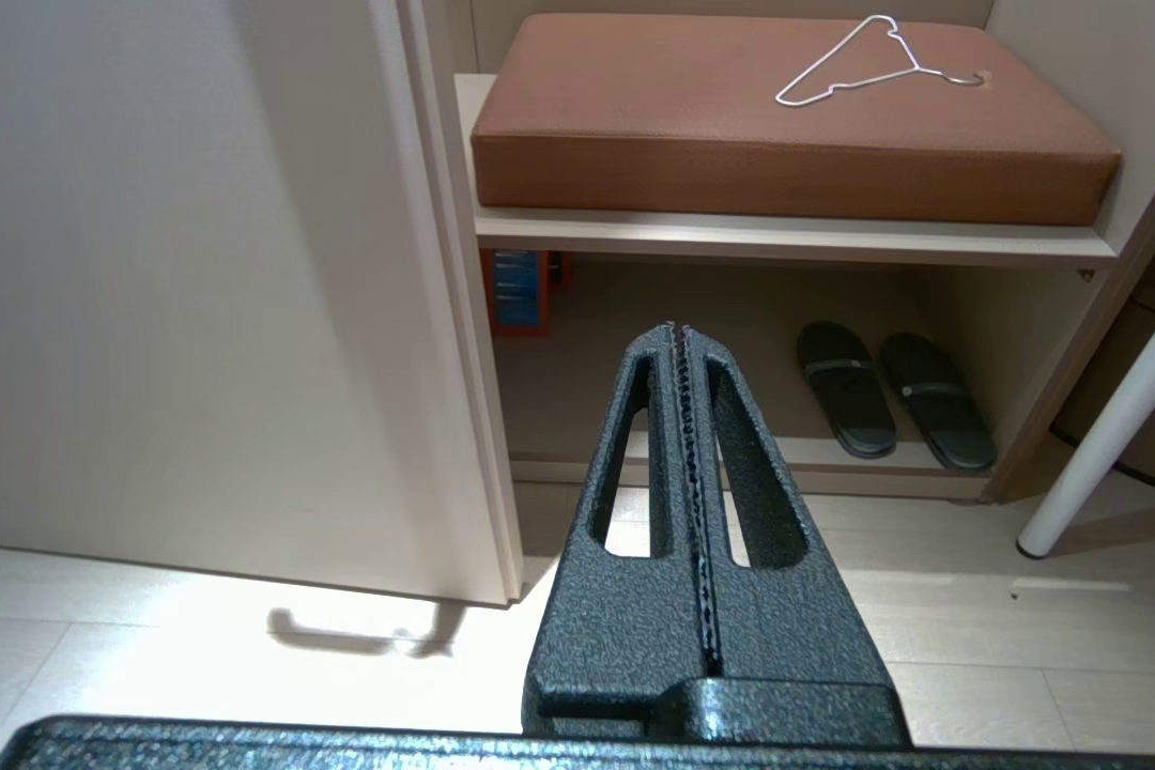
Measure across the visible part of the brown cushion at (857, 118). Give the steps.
Real size ≈ 67.5 cm
Opposite edges: (483, 106), (1097, 127)
Size in pixels = √((1097 − 483)² + (127 − 106)²) = 614 px
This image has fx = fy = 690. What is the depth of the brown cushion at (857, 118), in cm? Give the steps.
Depth = focal length × real size ÷ size in pixels = 690 × 67.5 ÷ 614 = 75.9 cm
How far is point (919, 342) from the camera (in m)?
1.126
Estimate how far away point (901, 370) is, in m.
1.085
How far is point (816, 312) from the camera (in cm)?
121.9
